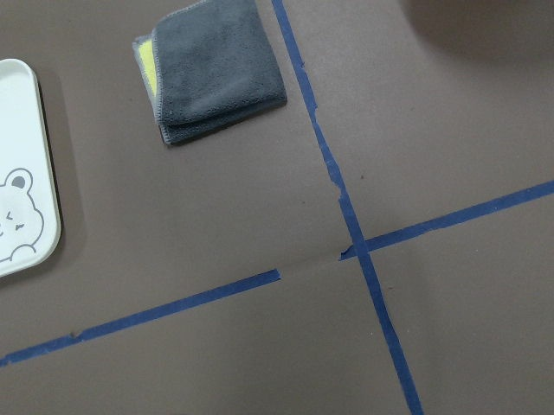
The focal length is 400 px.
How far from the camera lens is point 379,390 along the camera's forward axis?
0.310 meters

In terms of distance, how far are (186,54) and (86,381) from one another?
1.021 feet

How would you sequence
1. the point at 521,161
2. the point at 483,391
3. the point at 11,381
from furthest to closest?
the point at 11,381, the point at 521,161, the point at 483,391

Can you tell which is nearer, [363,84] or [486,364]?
[486,364]

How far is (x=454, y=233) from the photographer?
12.76 inches

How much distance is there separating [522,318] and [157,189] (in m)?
0.323

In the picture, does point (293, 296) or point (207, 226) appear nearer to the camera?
point (293, 296)

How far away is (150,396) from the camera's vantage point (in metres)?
0.338

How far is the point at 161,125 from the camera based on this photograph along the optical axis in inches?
14.73

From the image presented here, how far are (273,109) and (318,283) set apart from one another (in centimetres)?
16.3

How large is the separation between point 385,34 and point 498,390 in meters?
0.311

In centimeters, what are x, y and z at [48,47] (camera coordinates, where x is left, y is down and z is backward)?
(24.6, -17.1, -42.8)

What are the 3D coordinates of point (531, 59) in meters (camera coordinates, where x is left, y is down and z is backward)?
(-0.217, -0.126, -0.342)

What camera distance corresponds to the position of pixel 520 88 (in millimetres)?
338

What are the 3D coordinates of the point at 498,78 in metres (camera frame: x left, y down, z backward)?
(-0.189, -0.110, -0.343)

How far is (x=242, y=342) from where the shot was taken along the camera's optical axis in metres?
0.334

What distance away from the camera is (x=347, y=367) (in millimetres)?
317

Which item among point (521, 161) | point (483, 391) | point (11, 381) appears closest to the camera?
point (483, 391)

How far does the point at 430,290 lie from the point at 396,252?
3.9 centimetres

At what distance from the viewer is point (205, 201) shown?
36.4 cm

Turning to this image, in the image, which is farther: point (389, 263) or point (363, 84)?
point (363, 84)

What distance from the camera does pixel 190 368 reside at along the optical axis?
1.105 ft

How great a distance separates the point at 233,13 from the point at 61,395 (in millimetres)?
382
